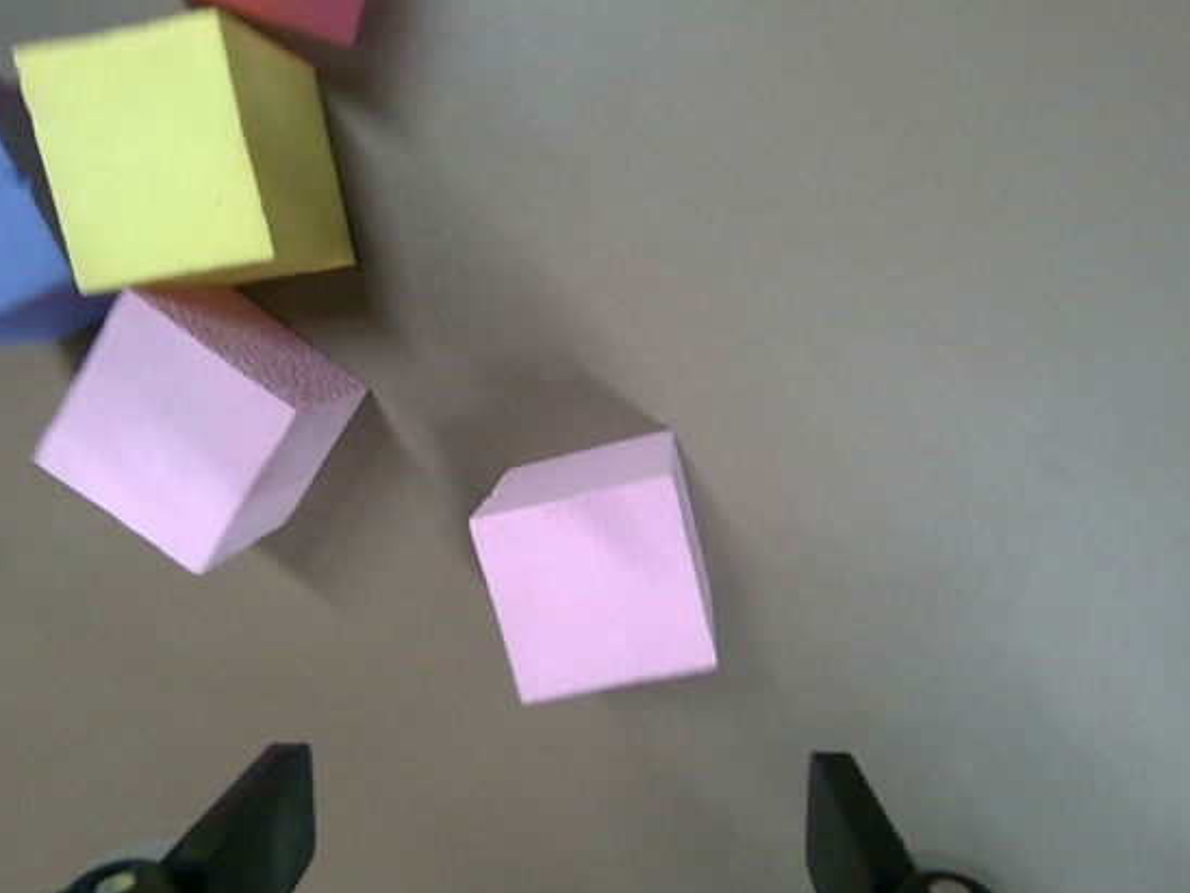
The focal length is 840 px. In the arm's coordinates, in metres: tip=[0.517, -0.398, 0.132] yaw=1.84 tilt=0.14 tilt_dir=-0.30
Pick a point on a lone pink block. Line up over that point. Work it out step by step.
Lone pink block: pixel (593, 570)
Spot straight below the gripper: (599, 638)
Offset right in the picture ≈ -0.001 m
Offset up in the picture ≈ 0.020 m
Picture right, in the arm's axes = (cos(yaw), sin(yaw)) = (cos(1.84), sin(1.84)) = (-0.266, 0.964)
Picture up, in the arm's axes = (-sin(yaw), cos(yaw)) = (-0.964, -0.266)
Move = offset right × picture right + offset up × picture up = -0.001 × (-0.266, 0.964) + 0.020 × (-0.964, -0.266) = (-0.019, -0.006) m
Target = tip + move = (0.517, -0.398) + (-0.019, -0.006) = (0.498, -0.404) m
Length of the move = √((-0.019)² + (-0.006)²) = 0.01992 m
Lined up already (within 0.02 m)? 0.01992 < 0.02, so yes
